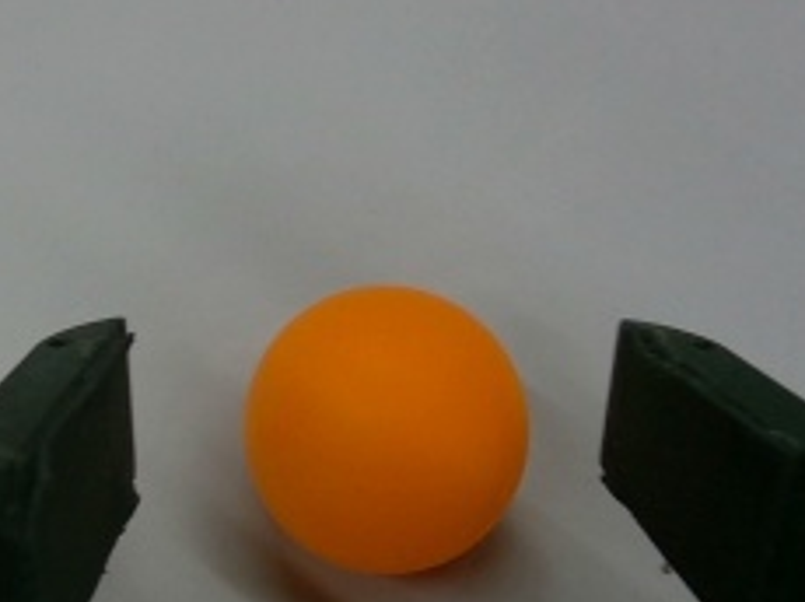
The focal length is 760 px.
Could you tell me whether the orange ball would fit into a gap 9 cm wide?
Answer: Yes.
